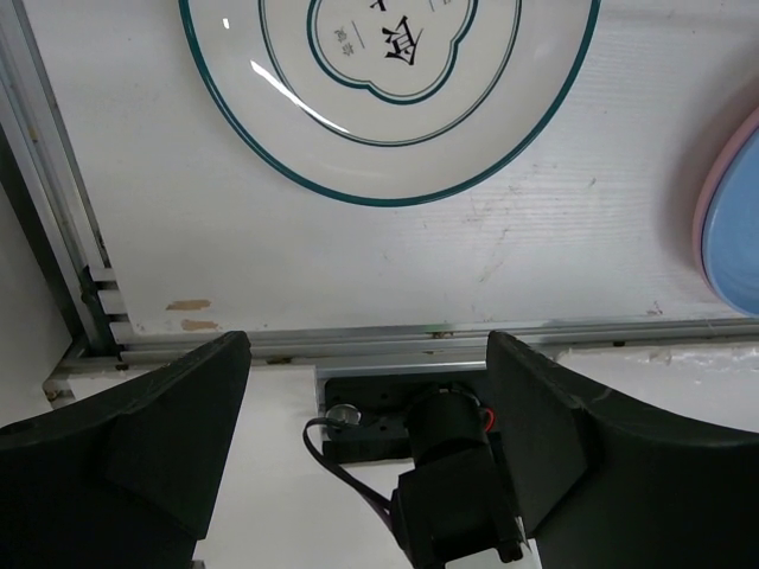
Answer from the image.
The straight-line distance between the gripper tips and the blue plate at (729, 225) is 30.6 centimeters.
